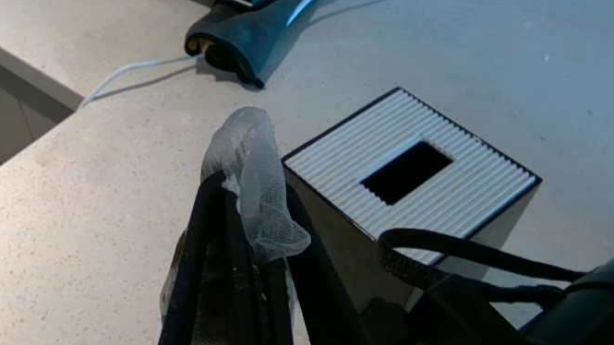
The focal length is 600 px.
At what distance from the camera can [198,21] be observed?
2.457 ft

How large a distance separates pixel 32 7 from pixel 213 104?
33.8 cm

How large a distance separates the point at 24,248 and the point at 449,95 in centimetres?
50.4

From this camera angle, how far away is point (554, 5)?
887mm

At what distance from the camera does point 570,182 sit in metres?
0.67

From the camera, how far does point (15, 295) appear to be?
0.51m

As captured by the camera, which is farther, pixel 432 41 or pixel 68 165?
pixel 432 41

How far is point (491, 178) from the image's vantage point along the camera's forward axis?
1.489ft

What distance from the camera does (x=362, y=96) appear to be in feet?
2.40

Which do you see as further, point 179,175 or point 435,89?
point 435,89

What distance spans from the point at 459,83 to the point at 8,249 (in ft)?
1.78

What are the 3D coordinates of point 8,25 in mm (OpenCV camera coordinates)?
(-411, -207, 787)

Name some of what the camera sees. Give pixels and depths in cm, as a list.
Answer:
- tissue box [407,172]: 45.2 cm
- gauzy tea bag [254,176]: 11.8 cm

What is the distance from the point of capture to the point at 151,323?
20.04 inches

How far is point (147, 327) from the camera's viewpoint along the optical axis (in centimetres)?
50.6

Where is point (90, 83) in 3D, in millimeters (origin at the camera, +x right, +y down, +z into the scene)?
(-266, -112, 718)

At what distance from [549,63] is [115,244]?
56.3cm

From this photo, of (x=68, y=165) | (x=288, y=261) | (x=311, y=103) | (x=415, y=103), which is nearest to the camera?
(x=288, y=261)
